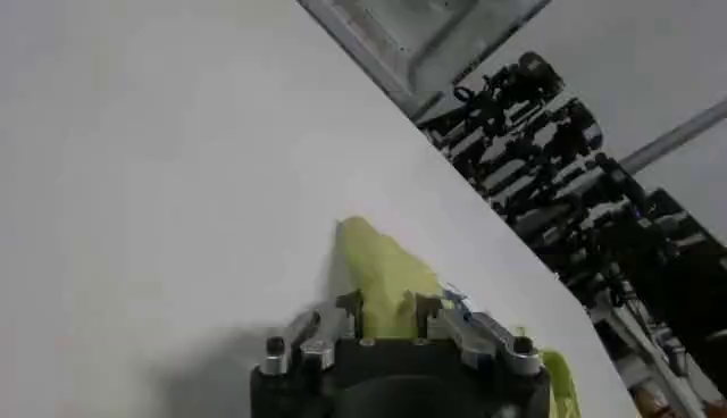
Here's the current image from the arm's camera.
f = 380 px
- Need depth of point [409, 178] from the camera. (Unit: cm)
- Approximately 43.3 centimeters.
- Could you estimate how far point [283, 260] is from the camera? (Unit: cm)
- That's 20.3 centimeters.
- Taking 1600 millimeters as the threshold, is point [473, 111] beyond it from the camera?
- no
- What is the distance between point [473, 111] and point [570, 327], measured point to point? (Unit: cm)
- The distance is about 80.5 centimeters.
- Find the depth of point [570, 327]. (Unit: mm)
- I'd say 610 millimeters.
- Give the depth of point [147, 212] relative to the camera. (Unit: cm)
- 15.8 centimeters, roughly.
